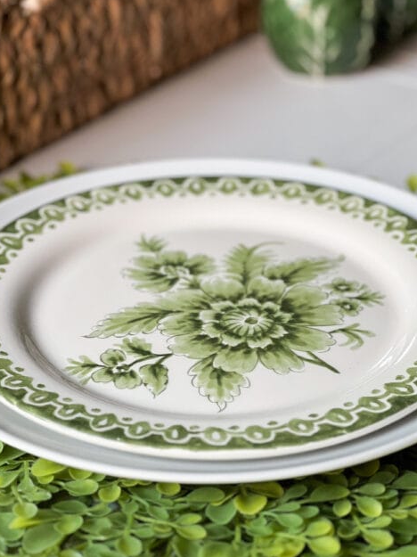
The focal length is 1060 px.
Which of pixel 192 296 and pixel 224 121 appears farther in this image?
pixel 224 121

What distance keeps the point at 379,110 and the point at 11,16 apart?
28 centimetres

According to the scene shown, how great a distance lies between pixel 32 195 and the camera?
1.88 feet

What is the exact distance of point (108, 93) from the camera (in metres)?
0.79

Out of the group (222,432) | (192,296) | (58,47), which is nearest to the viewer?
(222,432)

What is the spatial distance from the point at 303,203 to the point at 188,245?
0.22ft

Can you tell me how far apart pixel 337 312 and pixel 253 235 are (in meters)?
0.09

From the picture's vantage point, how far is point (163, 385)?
441 mm

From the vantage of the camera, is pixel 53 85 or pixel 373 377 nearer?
pixel 373 377

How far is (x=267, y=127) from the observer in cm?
77

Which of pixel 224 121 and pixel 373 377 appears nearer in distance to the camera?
pixel 373 377

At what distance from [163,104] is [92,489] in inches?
17.4

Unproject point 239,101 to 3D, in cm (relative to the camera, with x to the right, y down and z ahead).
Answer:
(2, -14, 81)

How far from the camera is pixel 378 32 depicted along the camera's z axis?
88 cm

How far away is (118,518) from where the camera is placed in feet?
1.36

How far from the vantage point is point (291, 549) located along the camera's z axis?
395mm

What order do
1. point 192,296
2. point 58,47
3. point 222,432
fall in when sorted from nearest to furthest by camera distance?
1. point 222,432
2. point 192,296
3. point 58,47

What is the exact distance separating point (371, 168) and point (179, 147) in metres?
0.14

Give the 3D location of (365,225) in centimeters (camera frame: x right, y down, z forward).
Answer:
(8, -3, 54)

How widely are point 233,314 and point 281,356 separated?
4 centimetres

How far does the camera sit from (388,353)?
1.50ft

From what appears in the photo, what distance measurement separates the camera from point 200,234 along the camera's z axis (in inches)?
22.0

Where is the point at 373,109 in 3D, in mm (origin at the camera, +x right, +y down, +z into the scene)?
(125, -128, 799)
